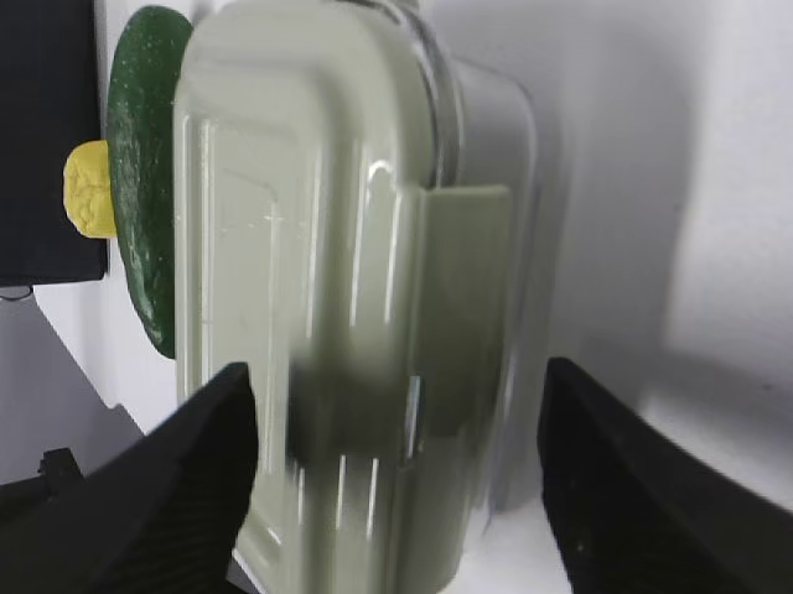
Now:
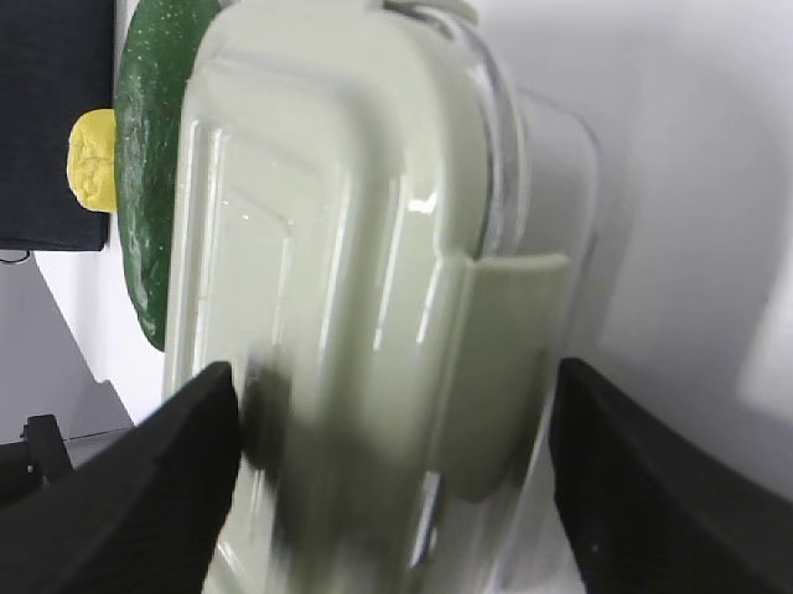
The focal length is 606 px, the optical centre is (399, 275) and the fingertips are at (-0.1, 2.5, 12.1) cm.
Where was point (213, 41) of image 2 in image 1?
[195, 48]
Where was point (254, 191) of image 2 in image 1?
[244, 165]
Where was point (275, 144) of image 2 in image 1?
[258, 121]
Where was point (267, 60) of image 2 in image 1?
[245, 52]
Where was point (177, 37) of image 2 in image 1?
[159, 64]
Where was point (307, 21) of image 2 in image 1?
[276, 16]
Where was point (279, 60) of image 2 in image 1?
[255, 50]
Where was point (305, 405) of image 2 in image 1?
[301, 349]
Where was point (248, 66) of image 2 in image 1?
[230, 59]
